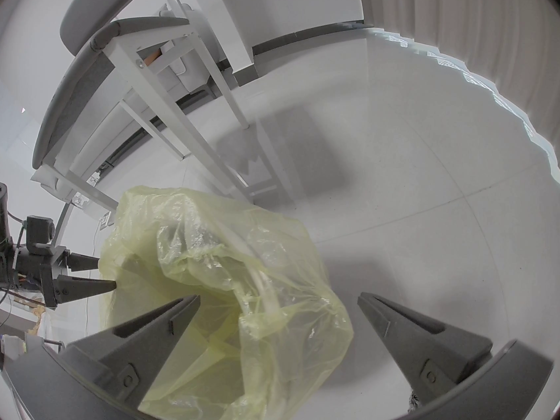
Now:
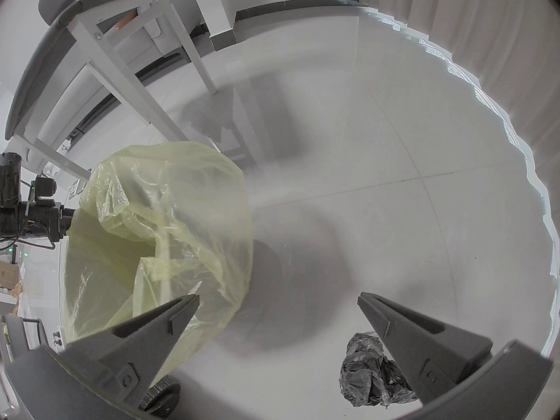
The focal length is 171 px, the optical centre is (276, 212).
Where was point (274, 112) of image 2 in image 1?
[312, 144]
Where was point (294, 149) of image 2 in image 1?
[339, 181]
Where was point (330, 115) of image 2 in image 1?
[368, 143]
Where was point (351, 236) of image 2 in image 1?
[408, 265]
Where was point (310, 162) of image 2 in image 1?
[358, 192]
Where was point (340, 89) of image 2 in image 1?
[371, 115]
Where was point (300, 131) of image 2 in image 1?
[341, 162]
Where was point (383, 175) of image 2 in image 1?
[429, 199]
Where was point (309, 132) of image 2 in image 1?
[351, 162]
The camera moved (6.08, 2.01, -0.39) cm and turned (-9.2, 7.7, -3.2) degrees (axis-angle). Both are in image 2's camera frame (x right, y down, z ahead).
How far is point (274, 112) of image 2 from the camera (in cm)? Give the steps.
Same point in image 1: (312, 144)
Lens distortion: too large to triangulate
Depth by eye ≈ 45.2 cm
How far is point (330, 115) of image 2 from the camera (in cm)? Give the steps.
Same point in image 1: (368, 143)
Lens distortion: too large to triangulate
Depth by eye ≈ 41.3 cm
